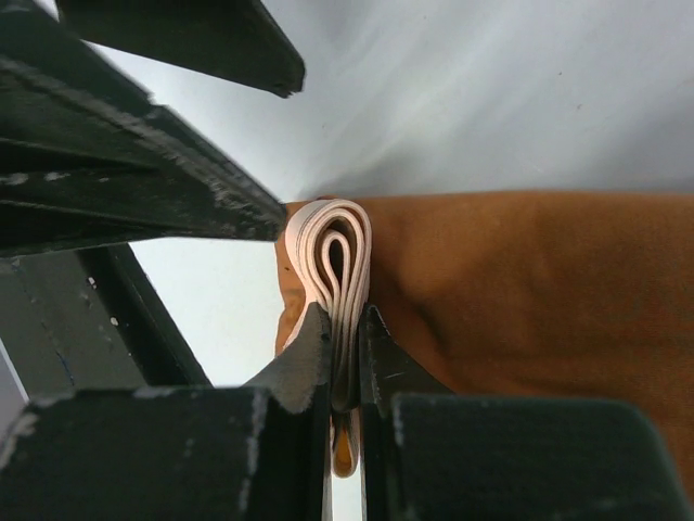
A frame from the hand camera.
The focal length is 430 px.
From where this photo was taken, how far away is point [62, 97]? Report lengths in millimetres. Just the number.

74

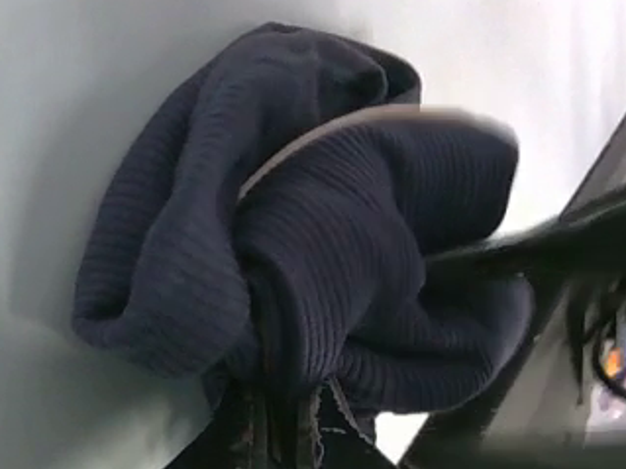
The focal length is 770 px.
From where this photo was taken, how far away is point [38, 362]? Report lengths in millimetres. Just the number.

117

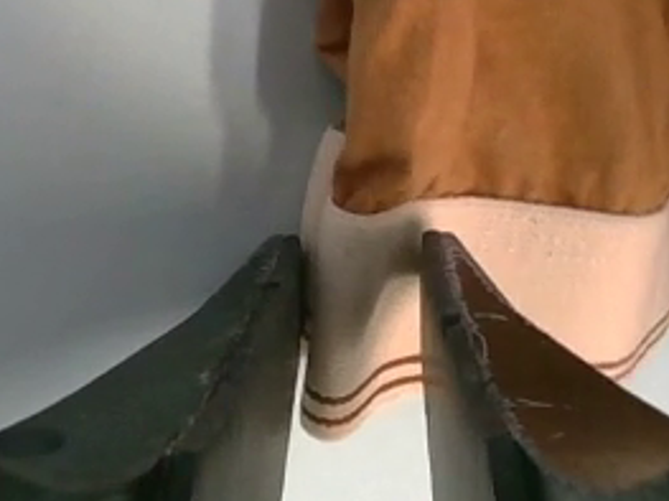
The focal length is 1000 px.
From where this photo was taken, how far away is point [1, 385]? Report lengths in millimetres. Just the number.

129

